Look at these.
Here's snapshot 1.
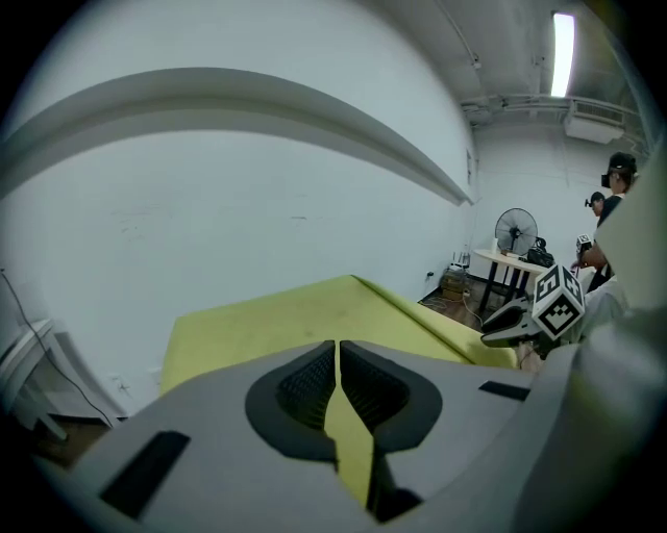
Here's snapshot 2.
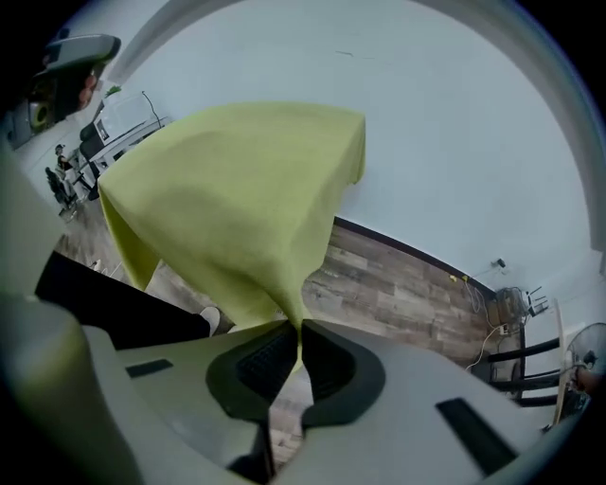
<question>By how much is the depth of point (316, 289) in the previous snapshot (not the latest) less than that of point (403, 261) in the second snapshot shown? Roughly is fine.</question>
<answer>370 millimetres.</answer>
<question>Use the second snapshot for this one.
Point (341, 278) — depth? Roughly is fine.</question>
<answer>817 millimetres.</answer>
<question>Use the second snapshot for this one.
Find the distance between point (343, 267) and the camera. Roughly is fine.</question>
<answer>852 millimetres.</answer>
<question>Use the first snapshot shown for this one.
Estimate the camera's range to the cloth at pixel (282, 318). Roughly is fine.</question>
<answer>374 millimetres.</answer>
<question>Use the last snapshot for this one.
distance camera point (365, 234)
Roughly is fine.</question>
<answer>981 millimetres.</answer>
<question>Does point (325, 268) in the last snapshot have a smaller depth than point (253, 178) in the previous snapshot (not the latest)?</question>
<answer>No.</answer>
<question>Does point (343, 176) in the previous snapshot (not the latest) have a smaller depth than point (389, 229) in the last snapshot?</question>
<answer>Yes.</answer>
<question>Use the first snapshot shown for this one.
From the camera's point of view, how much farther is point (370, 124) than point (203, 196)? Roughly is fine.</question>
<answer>180 millimetres.</answer>
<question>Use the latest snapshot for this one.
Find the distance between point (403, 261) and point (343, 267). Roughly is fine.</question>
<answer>482 millimetres.</answer>
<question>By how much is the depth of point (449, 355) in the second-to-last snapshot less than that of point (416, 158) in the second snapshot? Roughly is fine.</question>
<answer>251 millimetres.</answer>
